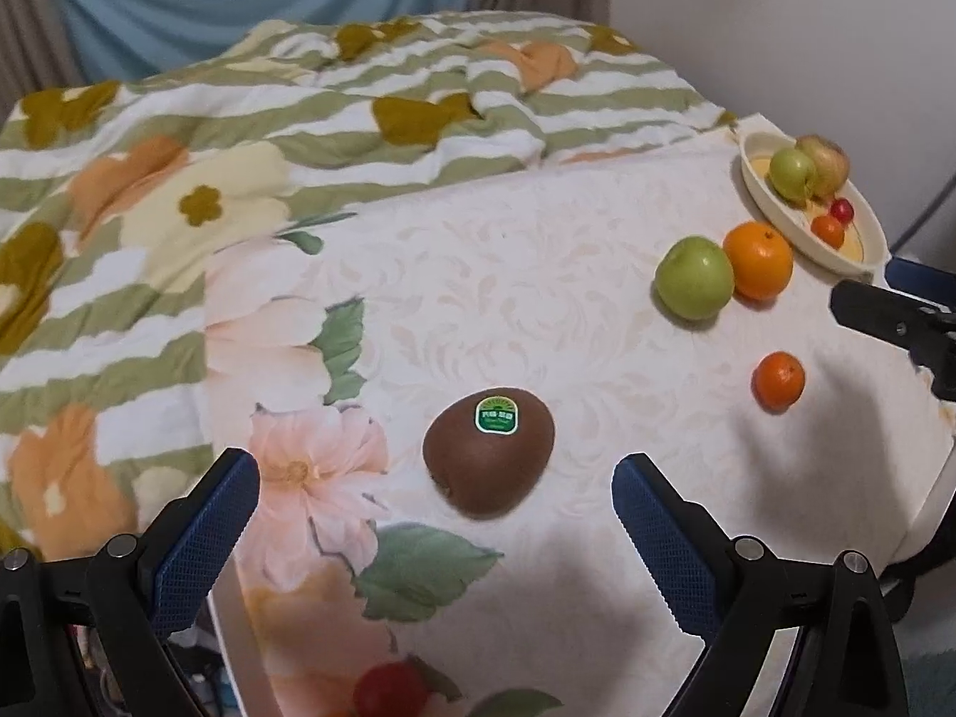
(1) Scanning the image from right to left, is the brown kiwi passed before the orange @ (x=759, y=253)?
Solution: No
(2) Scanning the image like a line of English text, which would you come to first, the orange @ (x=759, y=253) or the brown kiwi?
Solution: The brown kiwi
